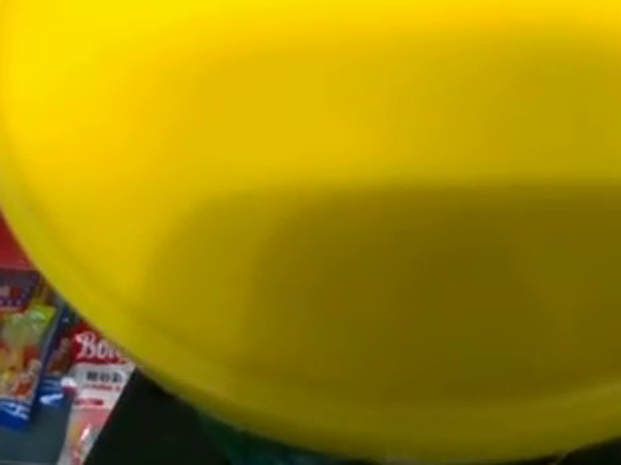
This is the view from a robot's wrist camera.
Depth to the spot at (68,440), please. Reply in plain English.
In this image, the depth of the spot at (68,440) is roughly 65.6cm.

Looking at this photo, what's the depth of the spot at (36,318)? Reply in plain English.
The depth of the spot at (36,318) is 70.5cm.

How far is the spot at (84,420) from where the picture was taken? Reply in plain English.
Looking through the camera, the spot at (84,420) is about 66.1cm away.

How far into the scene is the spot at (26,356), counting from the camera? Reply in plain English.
The z-distance from the camera to the spot at (26,356) is 68.1cm.

